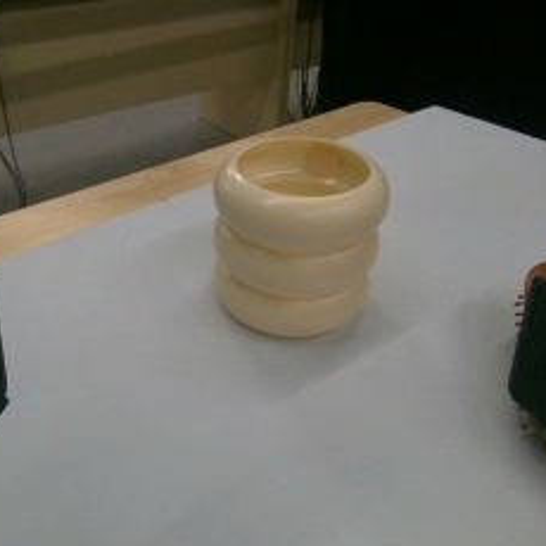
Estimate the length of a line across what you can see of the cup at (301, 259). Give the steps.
Physical span ≈ 12.8 cm
Edges: (301, 136), (301, 335)
Span in the image = 335 - 136 = 199 px
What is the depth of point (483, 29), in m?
0.682
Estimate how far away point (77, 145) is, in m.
2.152
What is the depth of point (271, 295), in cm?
31.3
